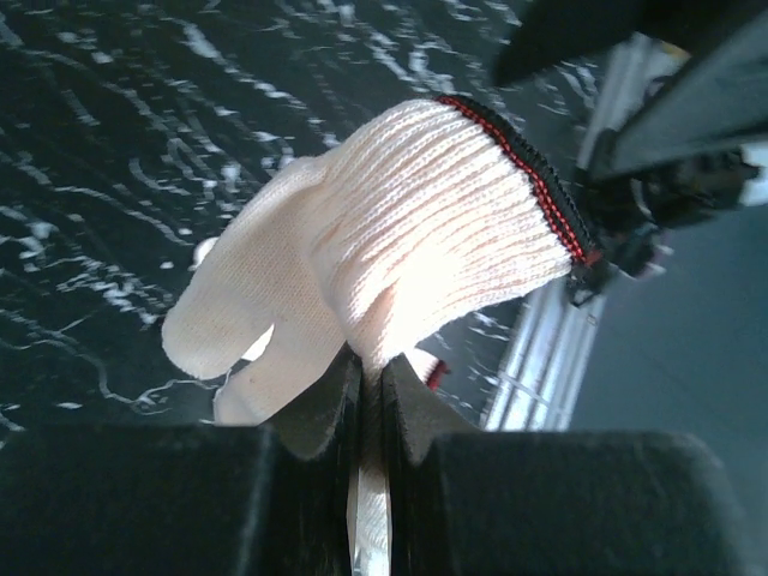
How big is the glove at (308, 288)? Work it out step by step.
Actual span ~ 13.0 cm
Opposite edges: (175, 364), (540, 156)
Span in pixels = sqrt((540 - 175)**2 + (364 - 156)**2) = 420 px
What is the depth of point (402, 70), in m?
0.43
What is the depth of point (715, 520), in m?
0.03
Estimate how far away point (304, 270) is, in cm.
14.1
